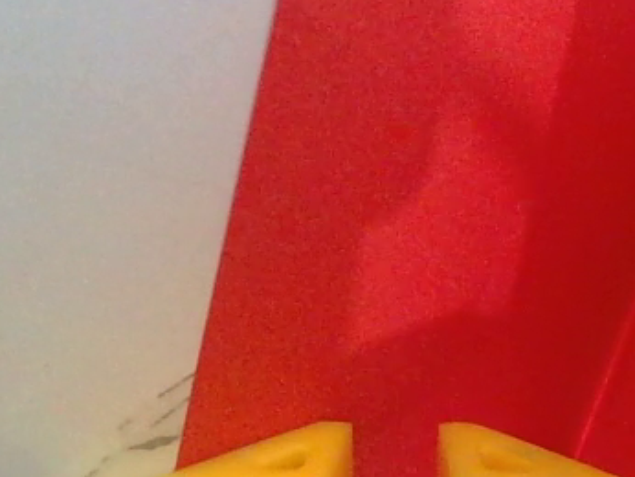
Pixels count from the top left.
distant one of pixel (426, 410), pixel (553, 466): Pixel (426, 410).
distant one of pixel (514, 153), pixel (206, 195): Pixel (514, 153).
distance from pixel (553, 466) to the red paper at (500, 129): 3.8 centimeters.
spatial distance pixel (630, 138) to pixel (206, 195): 6.2 centimeters.
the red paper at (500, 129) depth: 8.3 centimeters.
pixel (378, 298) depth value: 8.2 centimeters.
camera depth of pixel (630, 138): 9.5 centimeters.
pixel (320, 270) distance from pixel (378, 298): 1.0 centimeters.
